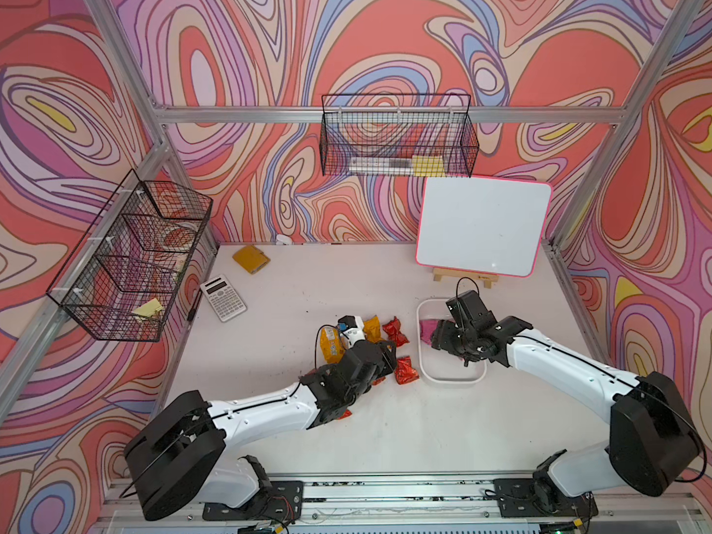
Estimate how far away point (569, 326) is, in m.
1.032
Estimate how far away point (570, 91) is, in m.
0.898
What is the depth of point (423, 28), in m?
0.799
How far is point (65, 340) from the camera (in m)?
0.668
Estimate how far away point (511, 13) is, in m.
0.776
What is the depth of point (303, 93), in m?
0.894
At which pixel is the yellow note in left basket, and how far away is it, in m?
(151, 308), 0.725 m
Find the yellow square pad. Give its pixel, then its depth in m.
(252, 259), 1.180 m
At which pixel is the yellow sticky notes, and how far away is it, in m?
(425, 165), 0.836 m
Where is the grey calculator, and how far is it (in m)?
(222, 296), 1.068 m
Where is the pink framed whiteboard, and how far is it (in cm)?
(483, 226), 102.7 cm
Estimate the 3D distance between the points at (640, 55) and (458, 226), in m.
0.555
